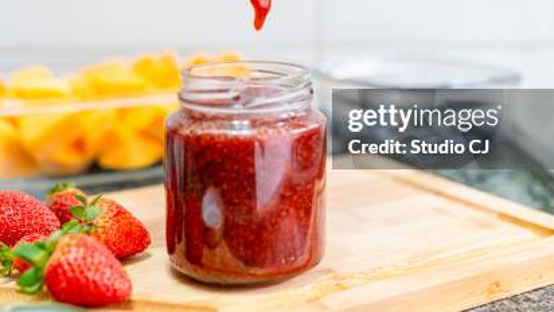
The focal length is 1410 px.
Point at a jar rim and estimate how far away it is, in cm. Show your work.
Location: (246, 86)
Endpoints: (182, 88), (311, 86)
Size in pixels = √((311 − 182)² + (88 − 86)²) = 129 px
True size ≈ 5.9 cm
Distance from the camera = focal length × true size / size in pixels = 1410 × 5.9 / 129 = 64.5 cm
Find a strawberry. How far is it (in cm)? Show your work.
Location: (74, 270)
Endpoints: (16, 254), (131, 285)
Size in pixels = √((131 − 16)² + (285 − 254)²) = 119 px
True size ≈ 5.1 cm
Distance from the camera = focal length × true size / size in pixels = 1410 × 5.1 / 119 = 60.4 cm
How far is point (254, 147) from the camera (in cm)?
62.4
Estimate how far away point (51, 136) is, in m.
0.796
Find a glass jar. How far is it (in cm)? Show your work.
Location: (245, 175)
Endpoints: (242, 283), (248, 62)
Size in pixels = √((248 − 242)² + (283 − 62)²) = 221 px
True size ≈ 9.9 cm
Distance from the camera = focal length × true size / size in pixels = 1410 × 9.9 / 221 = 63.2 cm
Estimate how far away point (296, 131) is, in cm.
63.6
